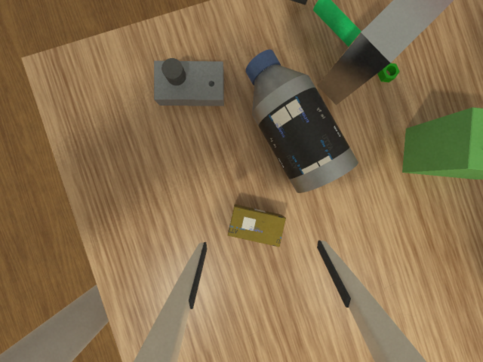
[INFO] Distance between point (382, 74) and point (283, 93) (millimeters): 138
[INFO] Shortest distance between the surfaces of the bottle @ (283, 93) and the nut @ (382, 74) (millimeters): 90
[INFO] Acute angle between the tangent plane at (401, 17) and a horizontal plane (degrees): 0
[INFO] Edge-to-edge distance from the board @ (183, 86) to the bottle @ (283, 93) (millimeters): 24
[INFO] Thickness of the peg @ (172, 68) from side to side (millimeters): 19
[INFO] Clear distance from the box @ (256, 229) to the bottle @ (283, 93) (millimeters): 27
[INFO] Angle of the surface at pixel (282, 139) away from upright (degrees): 38
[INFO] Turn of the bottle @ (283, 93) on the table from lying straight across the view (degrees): 60
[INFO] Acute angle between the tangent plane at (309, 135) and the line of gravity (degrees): 79
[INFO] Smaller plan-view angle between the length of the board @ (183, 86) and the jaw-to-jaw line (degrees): 1
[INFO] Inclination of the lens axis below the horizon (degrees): 88
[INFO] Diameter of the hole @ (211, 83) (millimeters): 6
